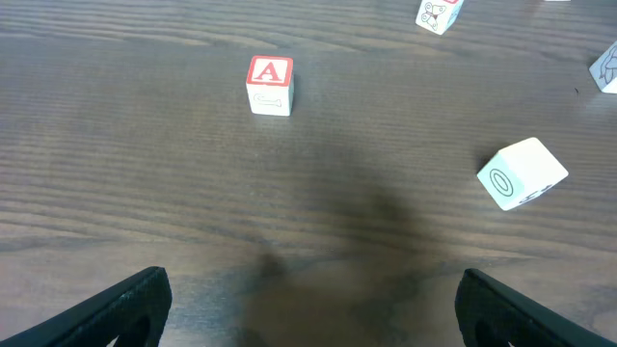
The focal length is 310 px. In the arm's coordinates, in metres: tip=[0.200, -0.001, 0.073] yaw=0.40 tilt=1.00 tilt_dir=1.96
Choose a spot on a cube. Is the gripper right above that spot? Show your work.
Cube: at (601, 73)
Spot straight below the gripper: (304, 319)
Gap right in the image: about 0.242 m
Gap up in the image: about 0.188 m
Image right, in the arm's axes = (cos(yaw), sin(yaw)) = (cos(0.40), sin(0.40)) = (0.921, 0.389)
Image up, in the arm's axes = (-sin(yaw), cos(yaw)) = (-0.389, 0.921)
Move = gap right * image right + gap up * image up = 0.242 * (0.921, 0.389) + 0.188 * (-0.389, 0.921) = (0.150, 0.267) m
New position = tip + move = (0.200, -0.001) + (0.150, 0.267) = (0.350, 0.266) m
Distance to move = sqrt(0.150^2 + 0.267^2) = 0.306 m
Lined up (within 0.02 m)? 0.306 >= 0.02, so no
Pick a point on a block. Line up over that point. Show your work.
Block: at (523, 172)
Spot straight below the gripper: (304, 319)
Gap right in the image: about 0.127 m
Gap up in the image: about 0.077 m
Image right, in the arm's axes = (cos(yaw), sin(yaw)) = (cos(0.40), sin(0.40)) = (0.921, 0.389)
Image up, in the arm's axes = (-sin(yaw), cos(yaw)) = (-0.389, 0.921)
Move = gap right * image right + gap up * image up = 0.127 * (0.921, 0.389) + 0.077 * (-0.389, 0.921) = (0.087, 0.120) m
New position = tip + move = (0.200, -0.001) + (0.087, 0.120) = (0.287, 0.119) m
Distance to move = sqrt(0.087^2 + 0.120^2) = 0.148 m
Lined up to begin with (within 0.02 m)? 0.148 >= 0.02, so no
